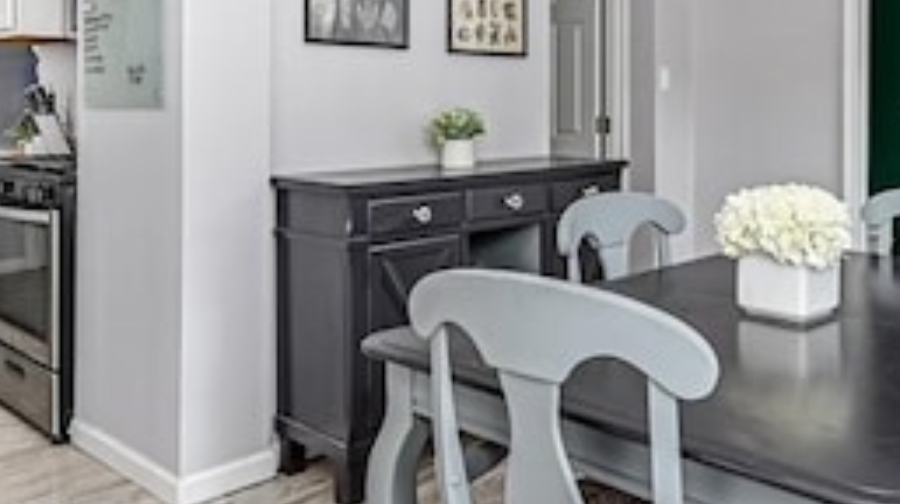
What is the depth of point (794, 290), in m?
1.874
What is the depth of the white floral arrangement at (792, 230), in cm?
184.6
